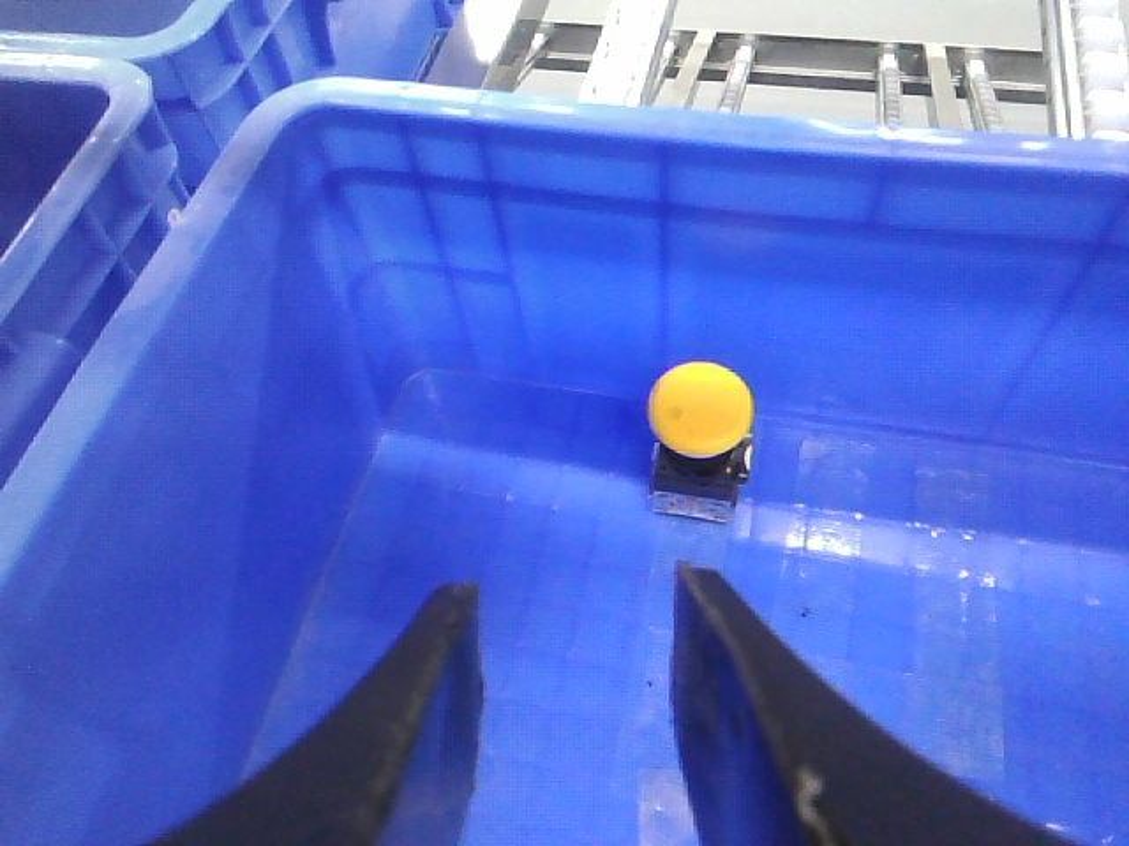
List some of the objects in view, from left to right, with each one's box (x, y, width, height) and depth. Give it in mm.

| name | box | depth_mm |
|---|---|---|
| blue plastic bin | [0, 79, 1129, 767] | 397 |
| blue plastic bin | [0, 53, 183, 432] | 283 |
| yellow ball | [647, 361, 108, 97] | 308 |

